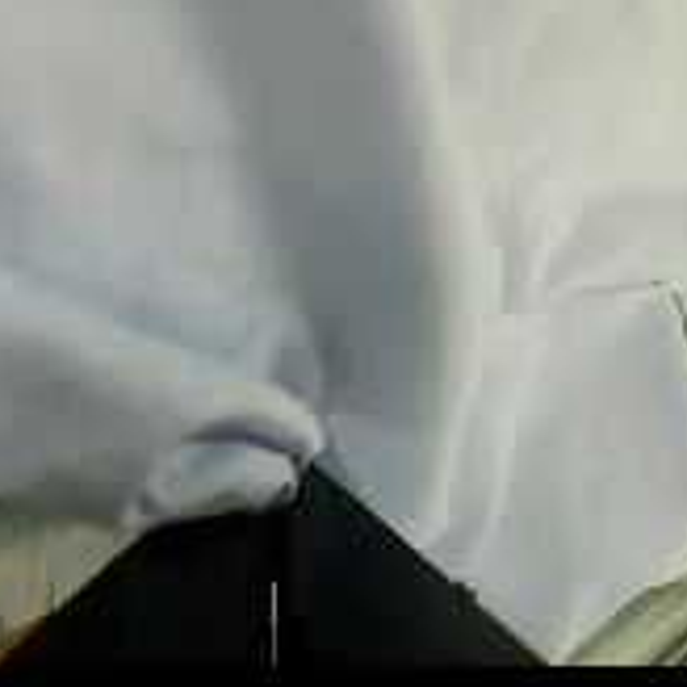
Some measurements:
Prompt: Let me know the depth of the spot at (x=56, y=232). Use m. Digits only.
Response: 0.115

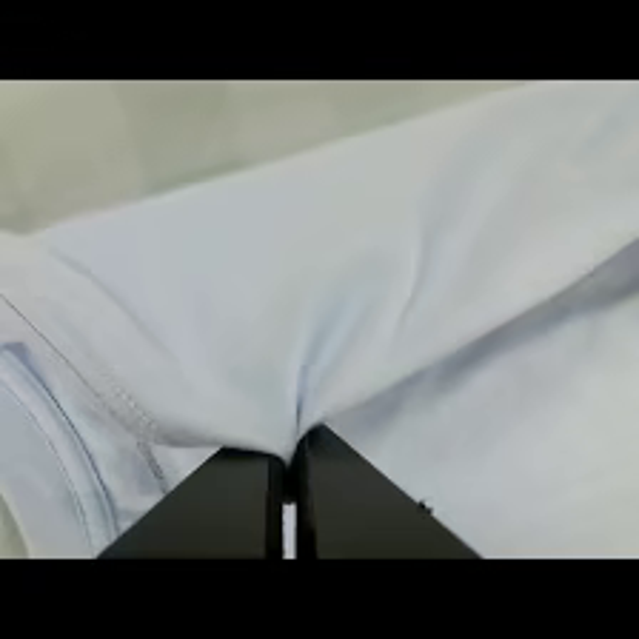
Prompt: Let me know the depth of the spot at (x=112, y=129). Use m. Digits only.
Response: 0.241

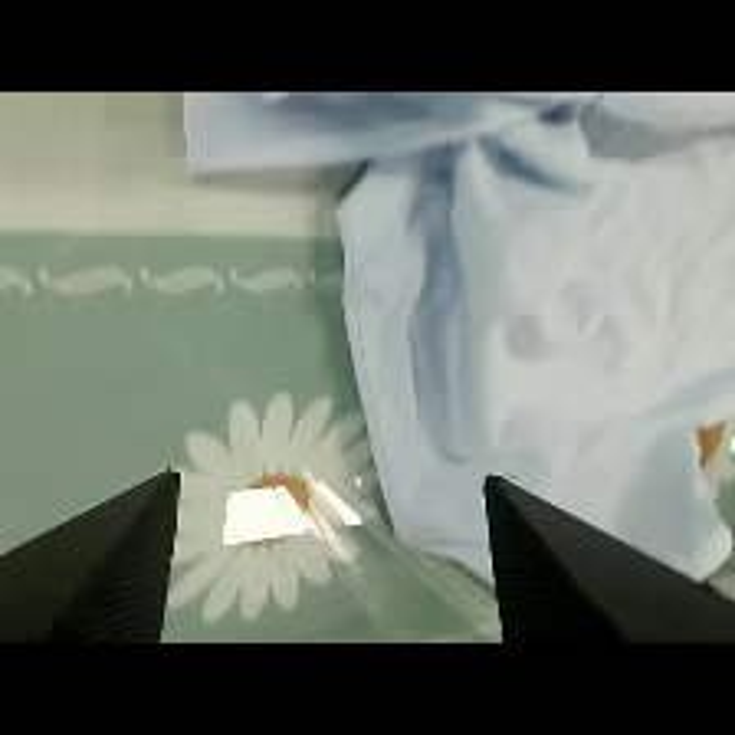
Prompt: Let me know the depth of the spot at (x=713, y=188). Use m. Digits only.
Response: 0.428

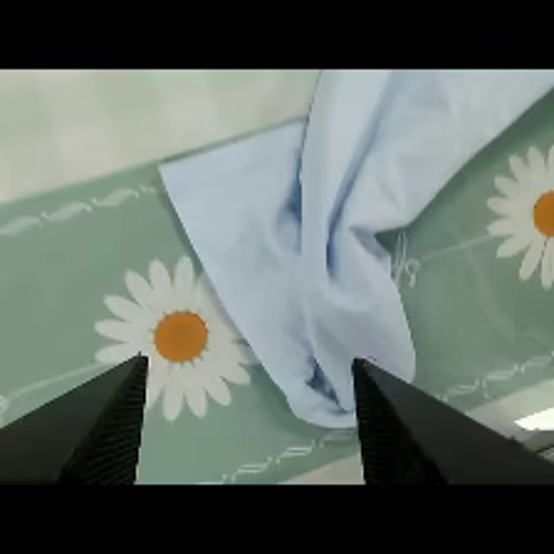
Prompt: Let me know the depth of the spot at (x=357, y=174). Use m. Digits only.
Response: 0.444

